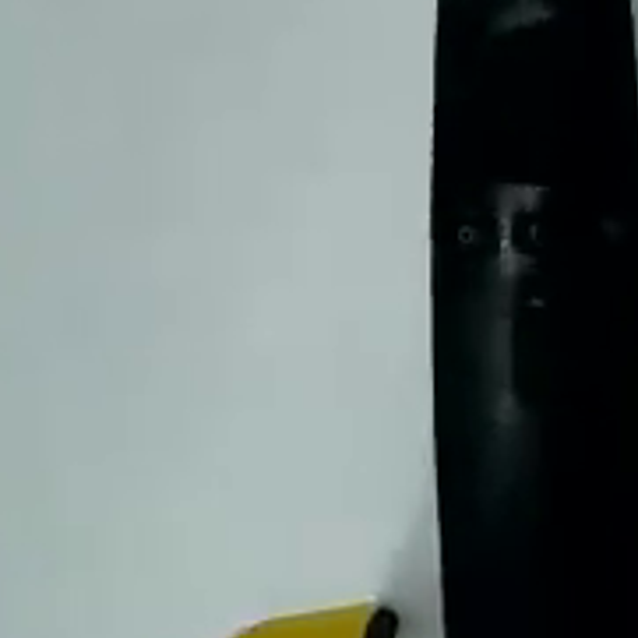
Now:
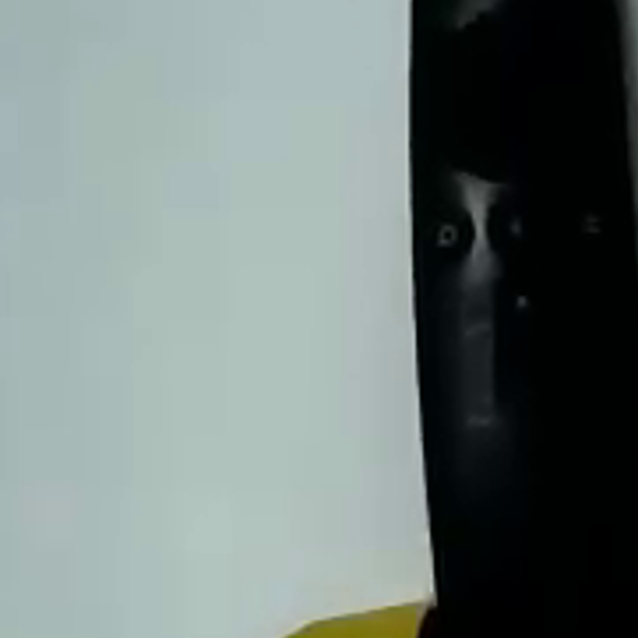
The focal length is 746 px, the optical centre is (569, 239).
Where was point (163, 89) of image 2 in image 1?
out of view
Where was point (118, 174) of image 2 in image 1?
out of view
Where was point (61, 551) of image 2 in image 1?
out of view
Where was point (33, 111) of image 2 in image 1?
out of view
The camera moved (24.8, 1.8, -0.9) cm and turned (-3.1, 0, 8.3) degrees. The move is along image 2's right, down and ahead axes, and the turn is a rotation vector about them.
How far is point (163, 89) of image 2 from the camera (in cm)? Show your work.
Same point in image 1: out of view, so can't triangulate
Estimated depth ≈ 14.7 cm
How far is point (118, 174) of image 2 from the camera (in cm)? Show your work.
Same point in image 1: out of view, so can't triangulate
Estimated depth ≈ 14.4 cm
